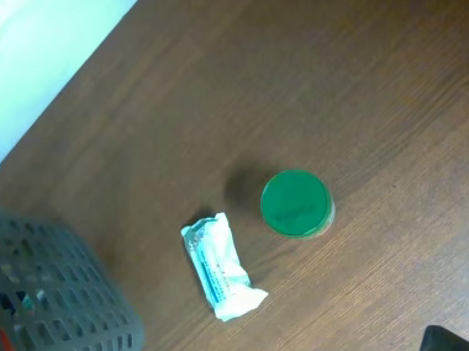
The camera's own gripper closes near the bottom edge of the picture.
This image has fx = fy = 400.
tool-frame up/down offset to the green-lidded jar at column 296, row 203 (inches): down: 3.7
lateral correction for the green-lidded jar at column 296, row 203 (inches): right: 3.1
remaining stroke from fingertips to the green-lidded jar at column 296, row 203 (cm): 28.2
